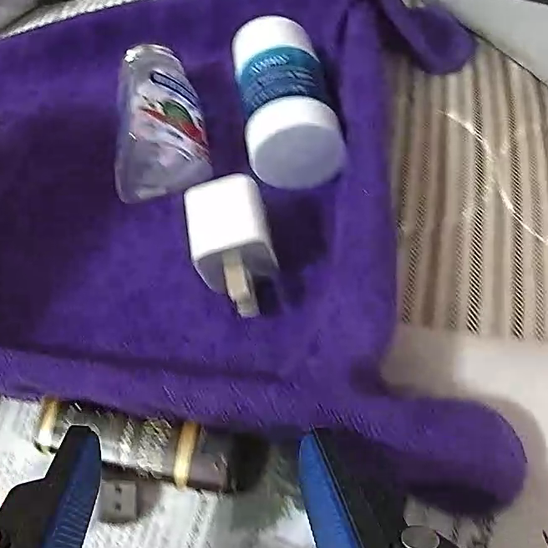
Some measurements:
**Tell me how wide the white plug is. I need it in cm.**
2.6

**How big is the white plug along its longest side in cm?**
4.9

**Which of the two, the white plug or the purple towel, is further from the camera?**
purple towel

